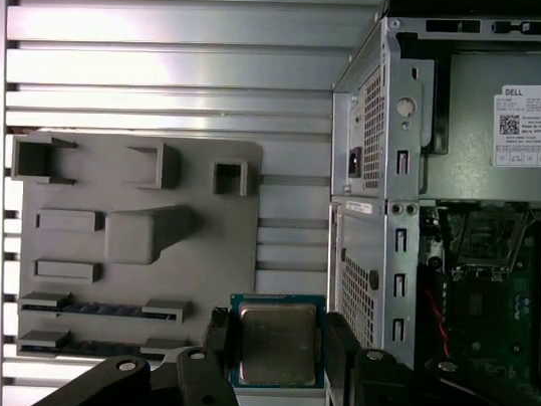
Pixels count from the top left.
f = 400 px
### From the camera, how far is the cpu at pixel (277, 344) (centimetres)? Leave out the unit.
15.5

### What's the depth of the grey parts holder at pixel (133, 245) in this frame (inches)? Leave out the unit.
8.8

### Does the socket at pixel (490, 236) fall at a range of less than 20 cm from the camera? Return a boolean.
False

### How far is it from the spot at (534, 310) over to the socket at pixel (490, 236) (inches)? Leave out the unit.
3.0

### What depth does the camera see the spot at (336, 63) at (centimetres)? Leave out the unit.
36.3

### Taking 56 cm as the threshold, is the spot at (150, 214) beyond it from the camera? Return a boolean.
False

